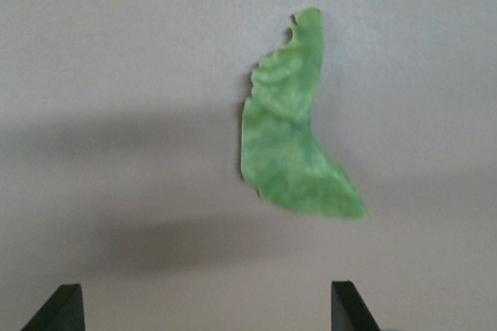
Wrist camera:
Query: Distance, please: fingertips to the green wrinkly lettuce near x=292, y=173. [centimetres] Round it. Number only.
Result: 13
